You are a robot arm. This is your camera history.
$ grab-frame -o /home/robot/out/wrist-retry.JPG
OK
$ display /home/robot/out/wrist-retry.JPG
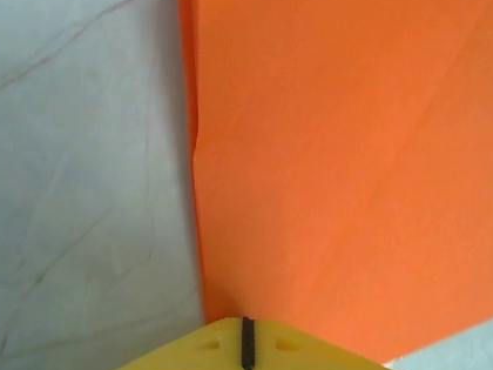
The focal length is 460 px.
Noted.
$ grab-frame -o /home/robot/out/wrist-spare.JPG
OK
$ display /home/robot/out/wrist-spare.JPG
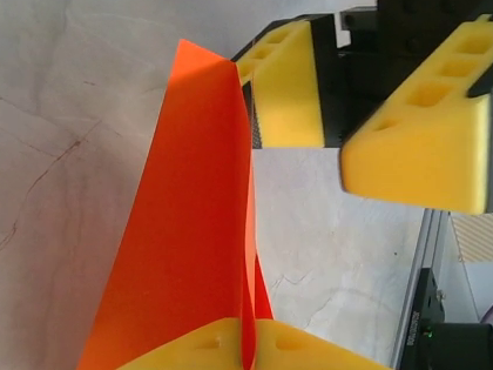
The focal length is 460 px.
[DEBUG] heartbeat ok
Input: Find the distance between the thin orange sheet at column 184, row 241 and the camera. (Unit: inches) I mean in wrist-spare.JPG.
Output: 4.8 inches
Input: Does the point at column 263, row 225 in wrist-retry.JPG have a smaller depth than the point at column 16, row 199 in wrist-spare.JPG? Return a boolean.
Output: True
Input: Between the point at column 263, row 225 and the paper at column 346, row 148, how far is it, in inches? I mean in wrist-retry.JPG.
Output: 1.0 inches
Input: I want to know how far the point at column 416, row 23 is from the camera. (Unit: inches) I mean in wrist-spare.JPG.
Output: 6.9 inches
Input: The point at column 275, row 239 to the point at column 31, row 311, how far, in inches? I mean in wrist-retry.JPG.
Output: 1.9 inches
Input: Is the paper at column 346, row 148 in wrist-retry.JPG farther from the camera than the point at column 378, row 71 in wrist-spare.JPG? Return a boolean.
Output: False
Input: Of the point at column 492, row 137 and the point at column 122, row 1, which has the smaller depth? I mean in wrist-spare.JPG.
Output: The point at column 492, row 137
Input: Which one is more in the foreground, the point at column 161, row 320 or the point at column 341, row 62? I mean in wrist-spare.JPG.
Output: The point at column 161, row 320
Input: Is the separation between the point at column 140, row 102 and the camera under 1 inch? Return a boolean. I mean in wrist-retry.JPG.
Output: False
